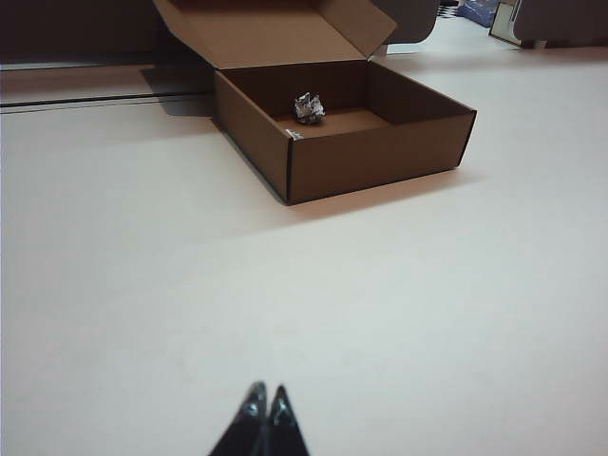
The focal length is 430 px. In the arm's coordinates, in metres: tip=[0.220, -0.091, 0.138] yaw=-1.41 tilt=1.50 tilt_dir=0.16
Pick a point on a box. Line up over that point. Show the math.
Box: at (387, 130)
Spot straight below the gripper: below the image
Error right in the image ~ 0.074 m
Error up in the image ~ 0.312 m
Image right, in the arm's axes = (cos(yaw), sin(yaw)) = (cos(-1.41), sin(-1.41)) = (0.160, -0.987)
Image up, in the arm's axes = (-sin(yaw), cos(yaw)) = (0.987, 0.160)
Move = error right * image right + error up * image up = 0.074 * (0.160, -0.987) + 0.312 * (0.987, 0.160) = (0.320, -0.023) m
New position = tip + move = (0.220, -0.091) + (0.320, -0.023) = (0.540, -0.114) m
Length of the move = sqrt(0.320**2 + (-0.023)**2) = 0.321 m
Lined up to begin with (within 0.02 m)? 0.321 >= 0.02, so no
